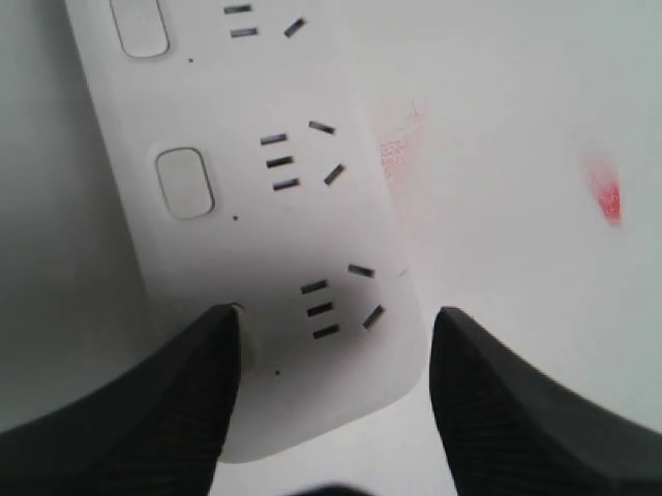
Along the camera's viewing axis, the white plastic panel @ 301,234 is 5 in out.
